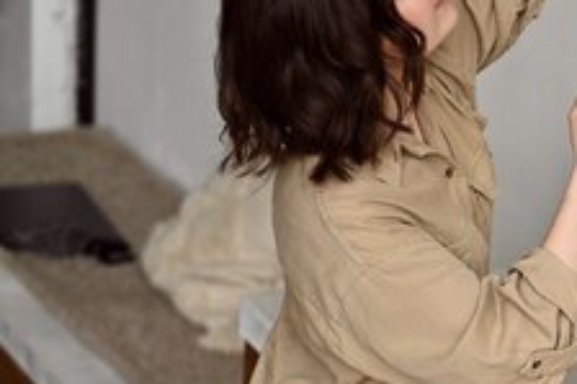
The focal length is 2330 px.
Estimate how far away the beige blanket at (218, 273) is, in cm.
364.3
